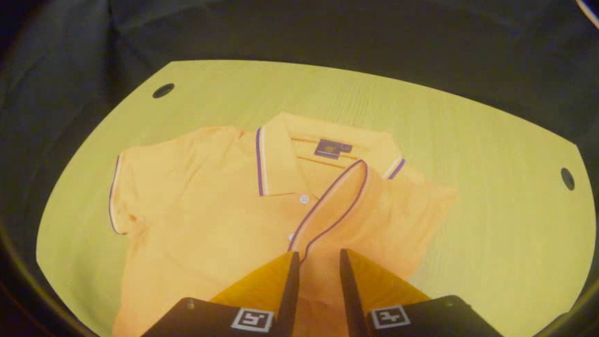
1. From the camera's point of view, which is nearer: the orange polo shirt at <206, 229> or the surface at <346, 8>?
The orange polo shirt at <206, 229>.
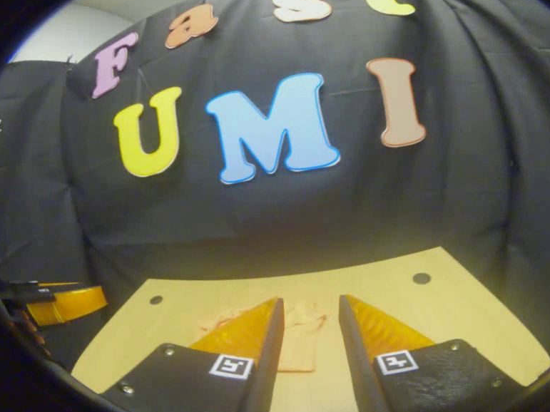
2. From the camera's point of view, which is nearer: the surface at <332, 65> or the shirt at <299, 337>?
The shirt at <299, 337>.
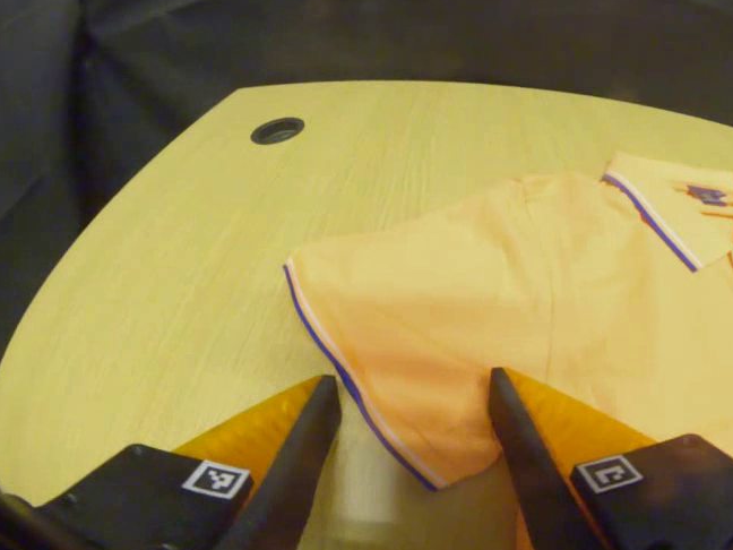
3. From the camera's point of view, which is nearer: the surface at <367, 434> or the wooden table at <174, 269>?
The surface at <367, 434>.
